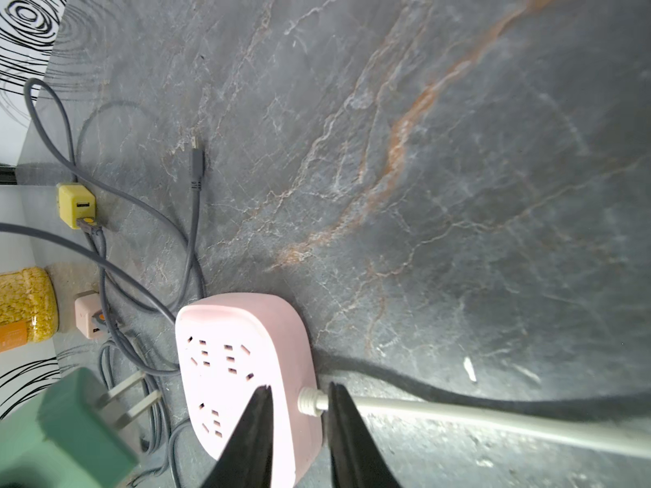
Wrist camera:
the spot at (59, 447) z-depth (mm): 84
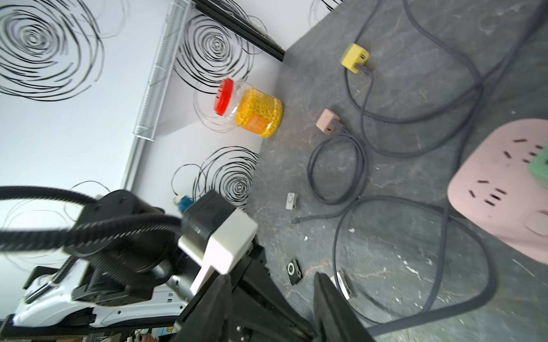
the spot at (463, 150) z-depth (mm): 235
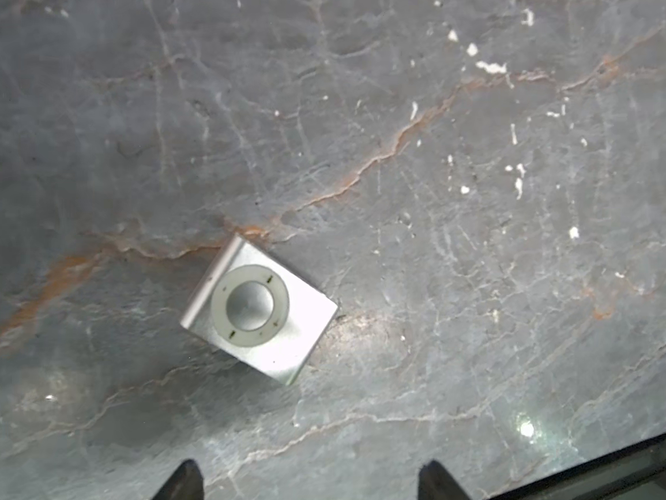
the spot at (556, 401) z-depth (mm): 189
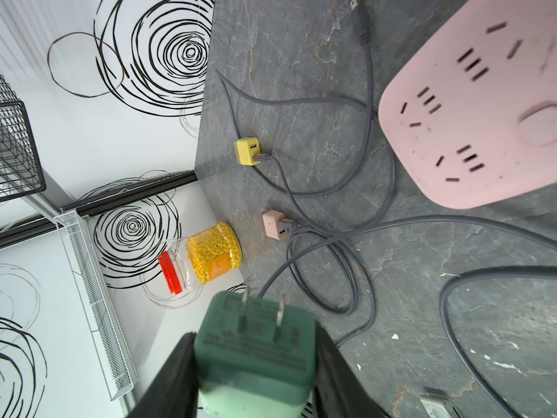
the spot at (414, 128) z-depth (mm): 175
